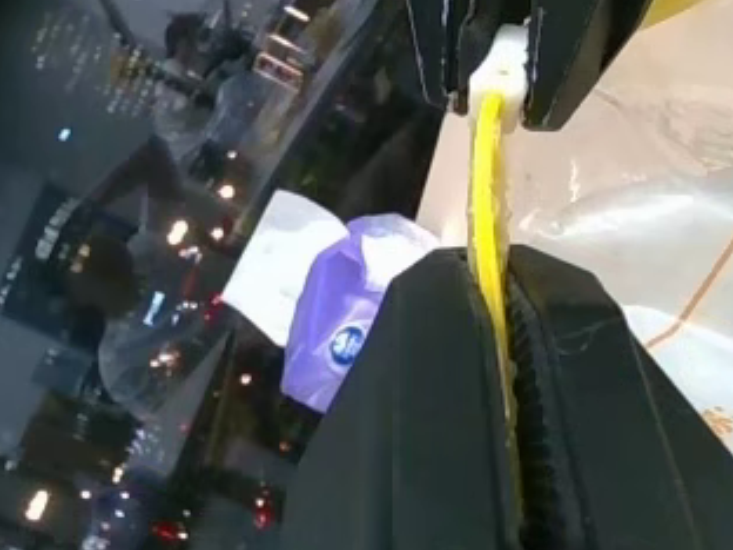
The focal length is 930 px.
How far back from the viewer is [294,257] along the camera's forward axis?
23.99 inches

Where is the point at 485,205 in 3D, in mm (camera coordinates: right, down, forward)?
(11, -7, 88)

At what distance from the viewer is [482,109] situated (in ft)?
0.296

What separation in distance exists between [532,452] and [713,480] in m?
0.013

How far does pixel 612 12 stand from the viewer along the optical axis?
93 millimetres

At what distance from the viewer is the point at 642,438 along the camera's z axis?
66mm

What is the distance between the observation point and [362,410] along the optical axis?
6.8 cm

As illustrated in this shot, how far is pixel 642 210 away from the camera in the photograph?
12.3 centimetres

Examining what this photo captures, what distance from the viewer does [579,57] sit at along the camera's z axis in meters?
0.089

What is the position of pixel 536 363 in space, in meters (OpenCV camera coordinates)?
(0.013, 0.007, 0.073)

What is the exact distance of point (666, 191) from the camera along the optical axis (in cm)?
12.6

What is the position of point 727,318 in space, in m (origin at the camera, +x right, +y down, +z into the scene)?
(0.046, 0.005, 0.116)

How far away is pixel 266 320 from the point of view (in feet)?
2.076
